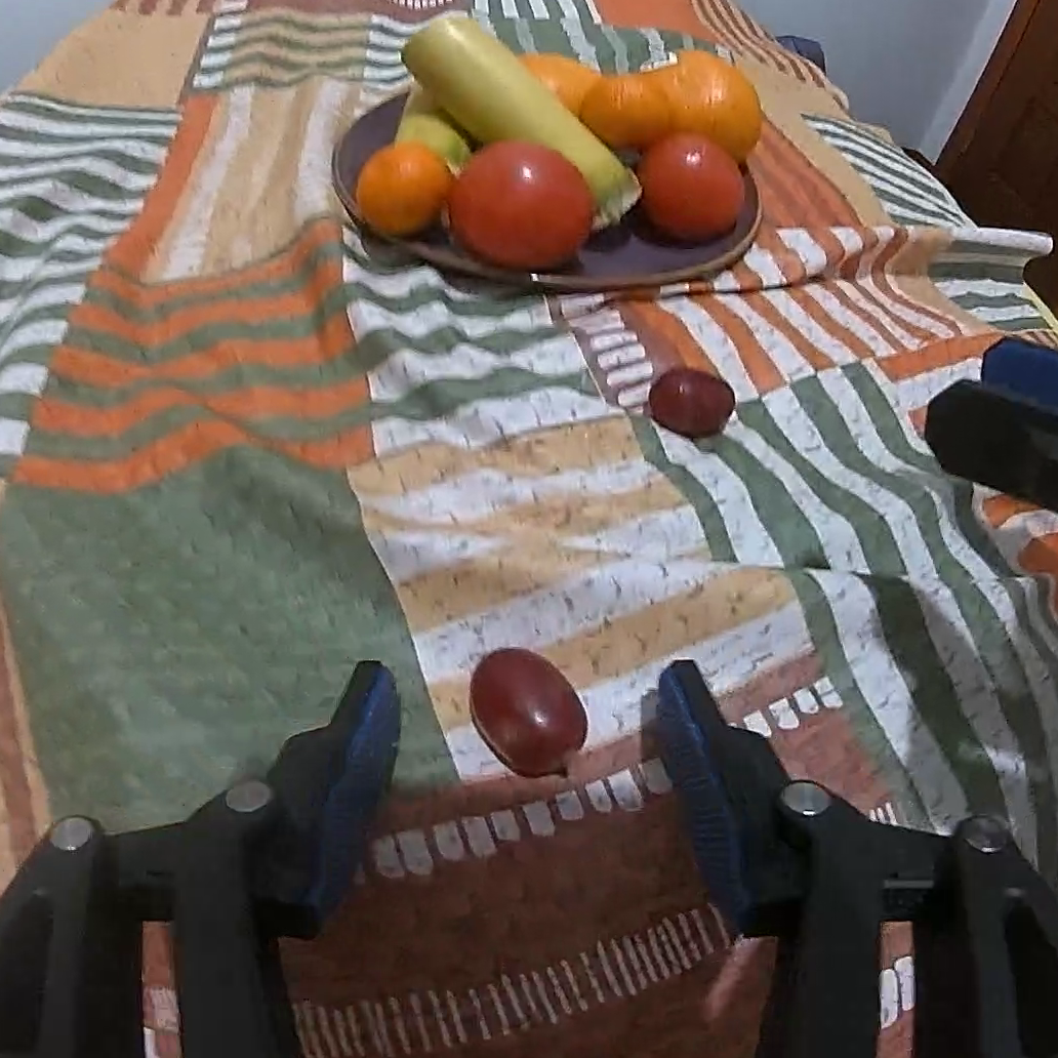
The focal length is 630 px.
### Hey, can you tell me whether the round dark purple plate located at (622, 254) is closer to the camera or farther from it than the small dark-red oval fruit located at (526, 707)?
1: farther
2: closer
1: farther

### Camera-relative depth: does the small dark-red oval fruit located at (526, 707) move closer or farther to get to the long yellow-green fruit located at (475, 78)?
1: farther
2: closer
1: farther

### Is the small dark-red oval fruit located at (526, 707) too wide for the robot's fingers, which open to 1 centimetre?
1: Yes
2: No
1: Yes

